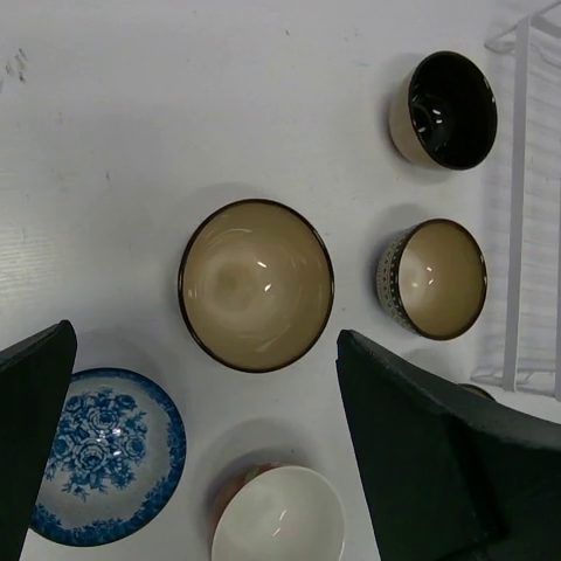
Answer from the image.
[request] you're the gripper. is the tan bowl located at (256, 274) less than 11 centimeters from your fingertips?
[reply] no
